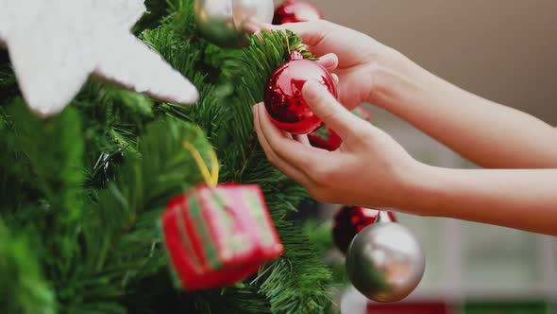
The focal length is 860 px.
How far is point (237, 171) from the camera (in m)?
0.66
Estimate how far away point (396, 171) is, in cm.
63.0
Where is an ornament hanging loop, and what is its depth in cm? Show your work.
Pixel: (203, 166)
Edge pixels: (187, 142), (217, 183)
Size in the image = sqrt((217 - 187)**2 + (183 - 142)**2) = 51 px
Real size ~ 3.0 cm
Depth = focal length * real size / size in the image = 860 * 3.0 / 51 = 50.6 cm
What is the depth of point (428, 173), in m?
0.64
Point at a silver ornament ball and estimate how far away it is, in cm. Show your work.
Pixel: (385, 261)
Edge pixels: (380, 213), (390, 301)
Size in the image = sqrt((390 - 380)**2 + (301 - 213)**2) = 89 px
Real size ~ 7.4 cm
Depth = focal length * real size / size in the image = 860 * 7.4 / 89 = 71.5 cm
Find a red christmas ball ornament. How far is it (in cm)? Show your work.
Pixel: (292, 95)
Edge pixels: (286, 130), (304, 59)
Size in the image = sqrt((304 - 286)**2 + (130 - 59)**2) = 73 px
Real size ~ 5.4 cm
Depth = focal length * real size / size in the image = 860 * 5.4 / 73 = 63.6 cm
